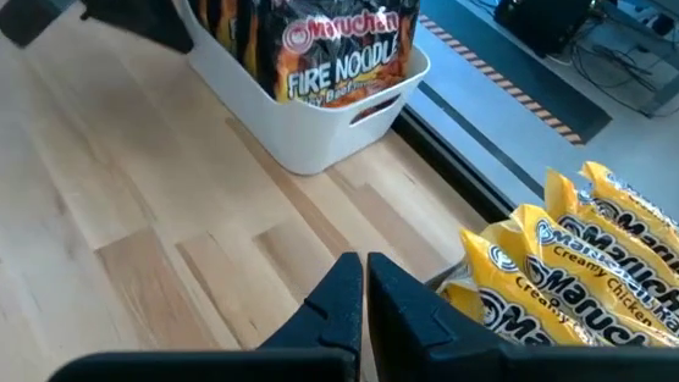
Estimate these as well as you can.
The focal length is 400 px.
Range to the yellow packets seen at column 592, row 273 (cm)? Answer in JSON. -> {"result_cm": 20.2}
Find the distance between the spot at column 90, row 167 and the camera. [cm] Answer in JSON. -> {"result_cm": 28.2}
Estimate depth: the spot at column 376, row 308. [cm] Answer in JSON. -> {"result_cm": 8.8}
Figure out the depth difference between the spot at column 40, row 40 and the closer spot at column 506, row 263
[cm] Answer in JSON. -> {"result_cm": 15.7}
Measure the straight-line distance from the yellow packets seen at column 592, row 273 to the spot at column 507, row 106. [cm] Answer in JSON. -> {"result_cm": 206.3}
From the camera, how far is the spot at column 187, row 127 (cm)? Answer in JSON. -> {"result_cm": 32.9}
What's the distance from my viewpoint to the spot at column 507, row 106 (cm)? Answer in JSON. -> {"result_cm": 207.0}
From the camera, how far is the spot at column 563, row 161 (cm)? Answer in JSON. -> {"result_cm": 191.4}
